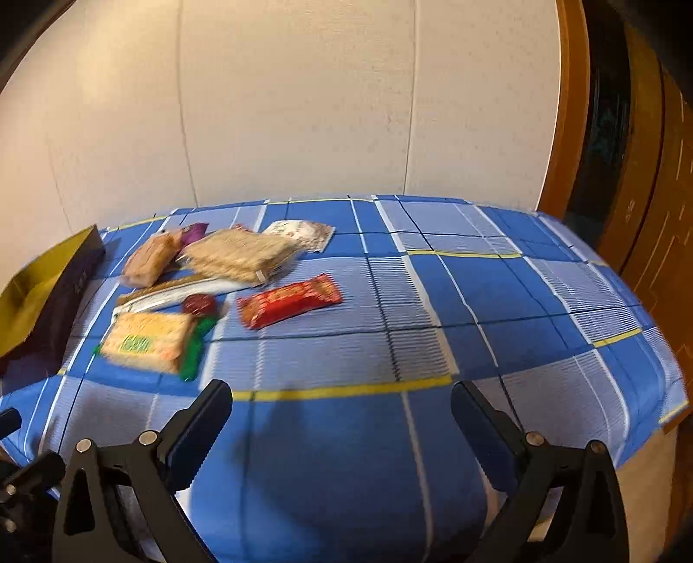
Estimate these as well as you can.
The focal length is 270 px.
Prompt: Determine whether the spot at (440,362) is positioned at a distance of less than 23 centimeters from the camera. Return a boolean.
Response: True

Prompt: The spot at (494,426) from the spot at (563,329), distance (cm)?
Response: 21.5

Prompt: In this picture, how far from the camera is the spot at (563,329) (cm)?
Response: 19.7

